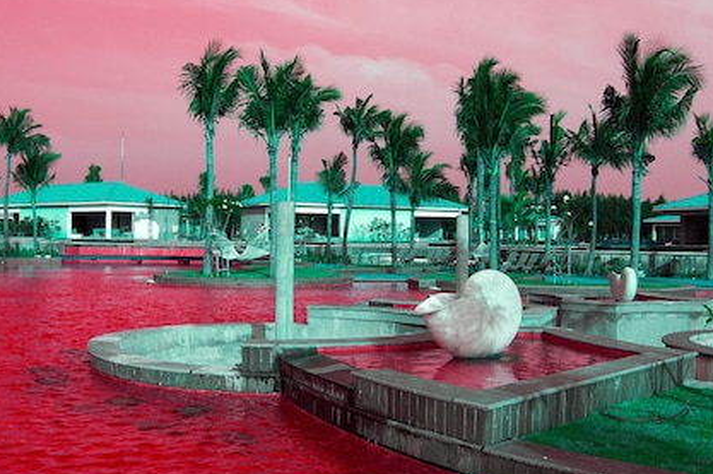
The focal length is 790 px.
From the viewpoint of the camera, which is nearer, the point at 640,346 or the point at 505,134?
the point at 640,346

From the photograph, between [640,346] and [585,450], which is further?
[640,346]

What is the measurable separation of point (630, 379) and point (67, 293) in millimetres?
17896

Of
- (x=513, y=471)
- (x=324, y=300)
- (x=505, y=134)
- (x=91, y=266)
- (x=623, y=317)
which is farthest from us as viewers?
(x=91, y=266)

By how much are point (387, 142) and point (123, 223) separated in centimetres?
2874

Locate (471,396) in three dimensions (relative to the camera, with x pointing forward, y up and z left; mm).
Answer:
(6236, -1232, -884)

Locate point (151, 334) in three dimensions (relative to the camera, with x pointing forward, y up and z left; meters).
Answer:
(11.80, -1.47, 3.09)

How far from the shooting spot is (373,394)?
6.97m

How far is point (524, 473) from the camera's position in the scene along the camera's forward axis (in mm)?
5574

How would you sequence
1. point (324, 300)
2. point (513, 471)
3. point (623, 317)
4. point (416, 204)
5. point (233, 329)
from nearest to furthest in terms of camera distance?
point (513, 471) < point (233, 329) < point (623, 317) < point (324, 300) < point (416, 204)

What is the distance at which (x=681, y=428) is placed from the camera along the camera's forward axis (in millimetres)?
6934

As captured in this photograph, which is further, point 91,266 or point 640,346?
point 91,266

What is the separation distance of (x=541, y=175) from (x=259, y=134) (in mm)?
19446

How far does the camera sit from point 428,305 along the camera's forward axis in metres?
9.05

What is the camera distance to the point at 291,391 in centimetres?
865

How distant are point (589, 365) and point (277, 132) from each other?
935 inches

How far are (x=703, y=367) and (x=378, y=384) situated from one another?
503 centimetres

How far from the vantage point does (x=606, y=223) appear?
78379mm

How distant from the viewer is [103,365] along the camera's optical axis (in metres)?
9.87

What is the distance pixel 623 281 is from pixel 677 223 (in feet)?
144

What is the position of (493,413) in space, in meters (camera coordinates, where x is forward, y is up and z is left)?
(5.95, -1.30, -1.01)

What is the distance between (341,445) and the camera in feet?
22.9

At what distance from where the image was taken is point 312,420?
25.9 ft
